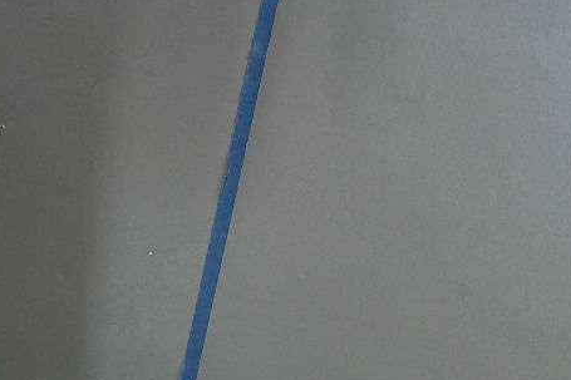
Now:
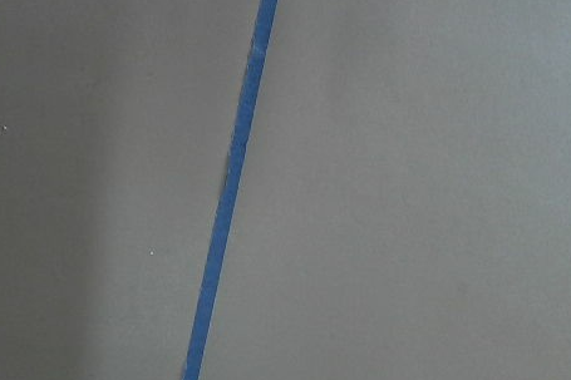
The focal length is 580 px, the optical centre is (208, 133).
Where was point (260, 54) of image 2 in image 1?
[261, 54]
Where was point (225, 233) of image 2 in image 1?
[224, 234]
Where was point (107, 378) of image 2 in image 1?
[104, 378]
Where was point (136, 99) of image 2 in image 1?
[135, 99]
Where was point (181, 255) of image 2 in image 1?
[180, 255]
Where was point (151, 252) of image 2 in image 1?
[149, 253]
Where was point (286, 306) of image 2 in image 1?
[285, 307]
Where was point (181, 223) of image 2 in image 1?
[180, 224]
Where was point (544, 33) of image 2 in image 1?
[546, 35]
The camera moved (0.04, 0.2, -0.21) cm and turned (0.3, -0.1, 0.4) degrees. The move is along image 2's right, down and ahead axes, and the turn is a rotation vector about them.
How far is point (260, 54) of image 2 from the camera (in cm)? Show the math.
Same point in image 1: (261, 54)
Lens distortion: small
Without the rotation = (261, 54) rotated by (-0.3, 0.1, -0.4) degrees = (261, 57)
Shift in y = 57 - 54 = 3 px, too small to triangulate
Depth by eye ≈ 35.5 cm
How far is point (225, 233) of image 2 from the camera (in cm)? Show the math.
Same point in image 1: (224, 234)
Lens distortion: small
Without the rotation = (224, 234) rotated by (-0.3, 0.1, -0.4) degrees = (226, 237)
Shift in y = 237 - 233 = 4 px, too small to triangulate
Depth by eye ≈ 36.6 cm
